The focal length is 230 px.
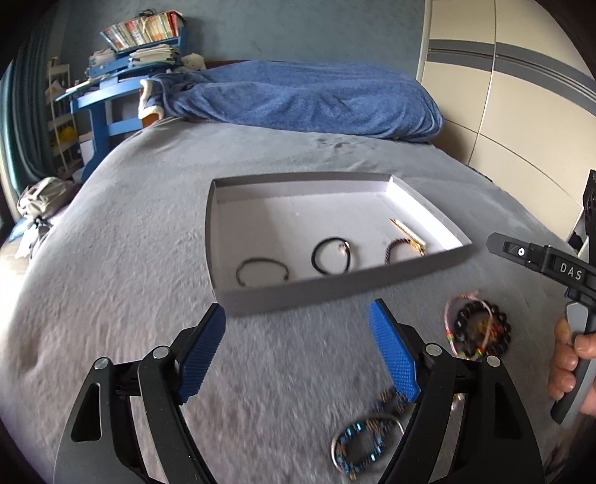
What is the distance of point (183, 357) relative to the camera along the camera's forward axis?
0.217ft

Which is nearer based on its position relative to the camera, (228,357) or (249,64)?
(228,357)

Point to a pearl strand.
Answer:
(408,233)

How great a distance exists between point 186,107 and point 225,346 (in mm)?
926

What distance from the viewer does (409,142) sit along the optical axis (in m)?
0.912

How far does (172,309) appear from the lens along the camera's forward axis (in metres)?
0.166

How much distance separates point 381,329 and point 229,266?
0.154 metres

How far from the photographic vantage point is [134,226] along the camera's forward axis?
0.239 metres

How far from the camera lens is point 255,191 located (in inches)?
12.04

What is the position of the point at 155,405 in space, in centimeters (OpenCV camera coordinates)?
(-4.0, 4.4, 4.3)

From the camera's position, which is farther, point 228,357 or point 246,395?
point 228,357

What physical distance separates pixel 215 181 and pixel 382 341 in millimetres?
270

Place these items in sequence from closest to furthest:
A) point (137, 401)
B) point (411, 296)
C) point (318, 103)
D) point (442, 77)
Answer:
point (137, 401) → point (411, 296) → point (318, 103) → point (442, 77)

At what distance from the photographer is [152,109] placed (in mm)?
647

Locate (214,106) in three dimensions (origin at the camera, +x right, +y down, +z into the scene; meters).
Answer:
(-0.337, -0.561, 0.752)

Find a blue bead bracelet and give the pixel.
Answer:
(363, 445)

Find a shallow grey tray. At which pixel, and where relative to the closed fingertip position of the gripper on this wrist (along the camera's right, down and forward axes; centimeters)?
(335, 289), offset (3.0, -0.1, 4.9)

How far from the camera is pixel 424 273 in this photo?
0.222m

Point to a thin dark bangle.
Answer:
(261, 271)

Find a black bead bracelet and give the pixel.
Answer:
(481, 330)

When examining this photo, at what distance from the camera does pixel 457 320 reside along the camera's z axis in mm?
171

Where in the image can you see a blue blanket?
(306,99)

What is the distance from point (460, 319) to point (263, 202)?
10.87 inches
